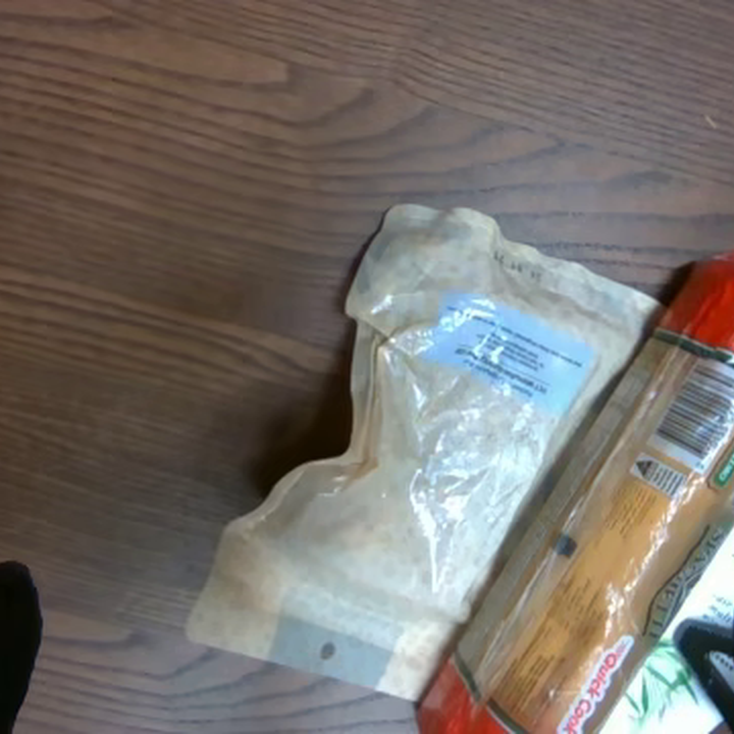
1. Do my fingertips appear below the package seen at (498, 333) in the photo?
Yes
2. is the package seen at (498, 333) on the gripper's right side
Yes
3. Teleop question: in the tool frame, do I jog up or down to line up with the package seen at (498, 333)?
Down
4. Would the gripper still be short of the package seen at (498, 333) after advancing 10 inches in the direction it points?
No
